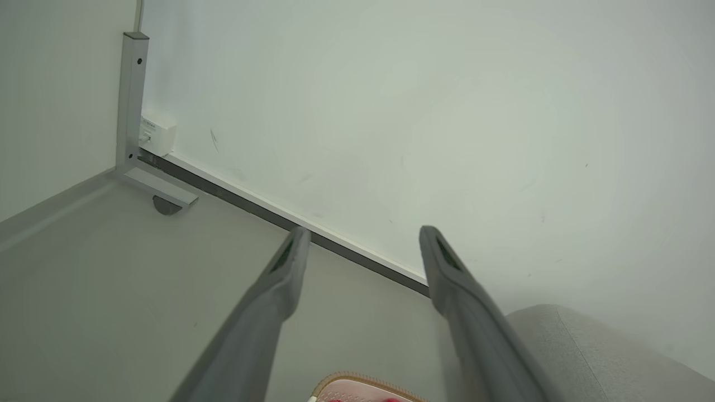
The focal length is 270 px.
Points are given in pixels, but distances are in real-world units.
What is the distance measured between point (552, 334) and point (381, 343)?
0.389 m

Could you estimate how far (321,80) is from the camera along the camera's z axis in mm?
625

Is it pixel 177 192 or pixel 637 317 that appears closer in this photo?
pixel 177 192

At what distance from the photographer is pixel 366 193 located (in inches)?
30.04

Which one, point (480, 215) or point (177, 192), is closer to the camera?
point (177, 192)

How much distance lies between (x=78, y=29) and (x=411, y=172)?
68.7 cm

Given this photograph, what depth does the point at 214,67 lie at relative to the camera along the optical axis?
630 mm

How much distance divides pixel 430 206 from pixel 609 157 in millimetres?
449

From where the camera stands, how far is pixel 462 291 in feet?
0.249

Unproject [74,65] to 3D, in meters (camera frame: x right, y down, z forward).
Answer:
(-0.459, -0.240, 0.404)

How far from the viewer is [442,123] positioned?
64.8 cm

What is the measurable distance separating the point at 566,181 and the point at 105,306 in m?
1.053

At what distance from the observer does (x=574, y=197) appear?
2.314ft

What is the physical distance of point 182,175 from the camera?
0.767 m

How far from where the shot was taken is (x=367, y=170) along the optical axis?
0.727 metres

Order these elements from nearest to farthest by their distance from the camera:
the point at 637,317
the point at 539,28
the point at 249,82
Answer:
1. the point at 539,28
2. the point at 249,82
3. the point at 637,317

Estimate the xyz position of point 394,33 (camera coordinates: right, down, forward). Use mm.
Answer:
(77, -383, 563)

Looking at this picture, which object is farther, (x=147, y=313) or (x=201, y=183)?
(x=201, y=183)

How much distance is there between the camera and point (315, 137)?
0.695 metres

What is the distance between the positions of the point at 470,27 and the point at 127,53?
2.206 ft

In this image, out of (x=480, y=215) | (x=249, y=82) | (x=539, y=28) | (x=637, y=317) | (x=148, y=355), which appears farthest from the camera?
(x=637, y=317)

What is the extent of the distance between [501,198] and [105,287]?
91.8 cm

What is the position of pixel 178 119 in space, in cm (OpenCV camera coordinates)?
(-47.8, -25.1, 70.4)
